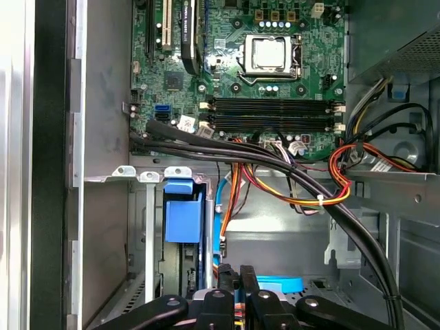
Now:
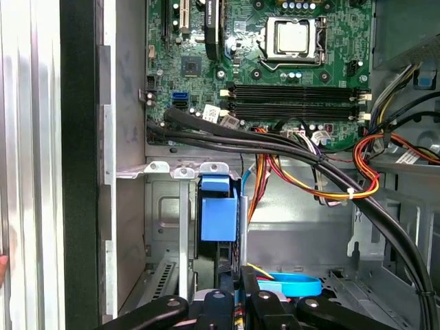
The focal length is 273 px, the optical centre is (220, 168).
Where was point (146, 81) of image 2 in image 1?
[130, 94]
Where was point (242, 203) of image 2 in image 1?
[207, 207]
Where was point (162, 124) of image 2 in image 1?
[145, 135]
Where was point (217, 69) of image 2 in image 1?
[198, 84]
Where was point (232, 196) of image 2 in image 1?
[196, 199]
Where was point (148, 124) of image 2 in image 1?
[131, 135]
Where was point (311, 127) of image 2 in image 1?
[288, 138]
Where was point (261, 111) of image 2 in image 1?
[240, 123]
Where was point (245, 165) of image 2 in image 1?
[221, 173]
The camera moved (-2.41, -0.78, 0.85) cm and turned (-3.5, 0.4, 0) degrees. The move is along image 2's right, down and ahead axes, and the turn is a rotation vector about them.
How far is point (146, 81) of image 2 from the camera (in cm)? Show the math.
Match in image 1: (130, 94)
Lens distortion: small
Corrected for the turn = (130, 94) rotated by (3.5, -0.4, 0) degrees = (126, 76)
Shift in x = 126 - 146 = -20 px
Pixels from centre = 126 - 220 = -94 px
Depth = (focal length * move right - pixels from centre * move ahead) / shift = (273 * (-2.41) - (-94) * 0.85) / (-20) = (-657.93 - (-79.9)) / (-20) = -578.03 / (-20) = 28.9 cm
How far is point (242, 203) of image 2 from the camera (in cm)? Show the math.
Match in image 1: (207, 207)
Lens distortion: small
Corrected for the turn = (207, 207) rotated by (3.5, -0.4, 0) degrees = (205, 190)
Shift in x = 205 - 242 = -37 px
Pixels from centre = 205 - 220 = -15 px
Depth = (focal length * move right - pixels from centre * move ahead) / shift = (273 * (-2.41) - (-15) * 0.85) / (-37) = (-657.93 - (-12.75)) / (-37) = -645.18 / (-37) = 17.4 cm
